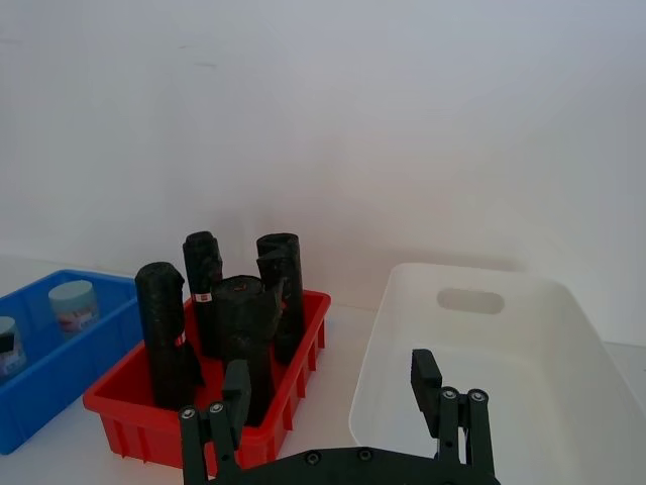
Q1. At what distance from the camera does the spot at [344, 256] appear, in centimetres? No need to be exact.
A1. 59 centimetres

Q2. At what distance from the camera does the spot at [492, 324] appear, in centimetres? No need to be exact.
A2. 48 centimetres

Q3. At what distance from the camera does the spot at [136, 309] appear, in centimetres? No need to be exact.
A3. 50 centimetres

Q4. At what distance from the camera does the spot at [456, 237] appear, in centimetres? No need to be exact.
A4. 53 centimetres

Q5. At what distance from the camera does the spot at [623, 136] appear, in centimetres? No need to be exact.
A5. 44 centimetres

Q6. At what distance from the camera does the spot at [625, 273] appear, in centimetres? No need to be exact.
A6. 49 centimetres

